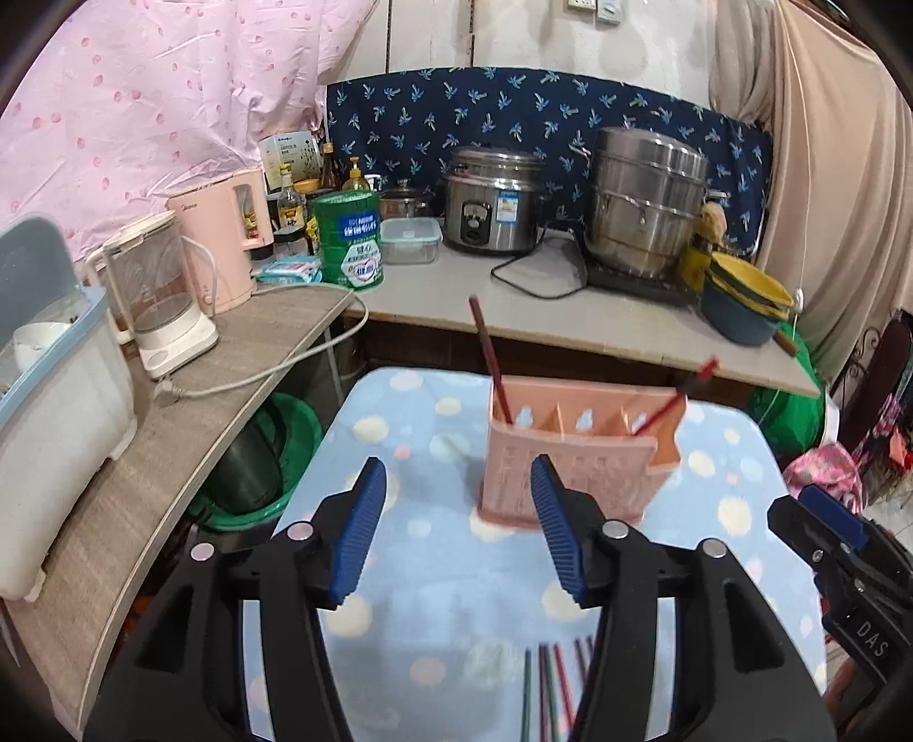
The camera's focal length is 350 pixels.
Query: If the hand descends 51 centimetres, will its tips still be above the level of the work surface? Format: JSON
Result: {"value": false}
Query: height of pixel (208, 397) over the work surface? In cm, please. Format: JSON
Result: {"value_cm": 7.3}
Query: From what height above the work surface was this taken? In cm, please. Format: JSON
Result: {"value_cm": 33.7}
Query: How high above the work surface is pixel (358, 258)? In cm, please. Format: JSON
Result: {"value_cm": 12.0}
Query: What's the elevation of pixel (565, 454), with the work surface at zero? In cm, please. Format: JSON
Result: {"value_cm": 12.7}
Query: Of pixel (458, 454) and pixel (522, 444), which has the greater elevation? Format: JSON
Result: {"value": "pixel (522, 444)"}
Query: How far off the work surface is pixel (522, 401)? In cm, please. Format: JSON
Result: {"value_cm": 12.4}
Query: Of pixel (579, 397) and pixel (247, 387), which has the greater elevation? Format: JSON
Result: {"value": "pixel (579, 397)"}
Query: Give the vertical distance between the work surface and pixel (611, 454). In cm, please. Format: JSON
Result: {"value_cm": 13.1}
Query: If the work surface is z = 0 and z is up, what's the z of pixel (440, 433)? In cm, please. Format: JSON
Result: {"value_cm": 0.0}
